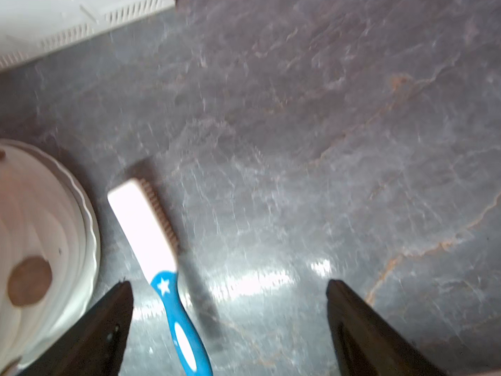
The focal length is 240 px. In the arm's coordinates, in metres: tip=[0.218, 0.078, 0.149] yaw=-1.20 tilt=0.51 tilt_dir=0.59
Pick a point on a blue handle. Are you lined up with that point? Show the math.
Blue handle: pixel (178, 314)
Where the gripper would land: (244, 222)
Error right in the picture ~ -0.056 m
Error up in the picture ~ -0.069 m
Picture right, in the arm's axes = (cos(yaw), sin(yaw)) = (cos(-1.20), sin(-1.20)) = (0.362, -0.932)
Picture up, in the arm's axes = (-sin(yaw), cos(yaw)) = (0.932, 0.362)
Move = error right * picture right + error up * picture up = -0.056 * (0.362, -0.932) + (-0.069) * (0.932, 0.362) = (-0.085, 0.027) m
Goal = tip + move = (0.218, 0.078) + (-0.085, 0.027) = (0.133, 0.105) m
Distance to move = sqrt((-0.085)**2 + 0.027**2) = 0.089 m
Lined up (within 0.02 m)? 0.089 >= 0.02, so no
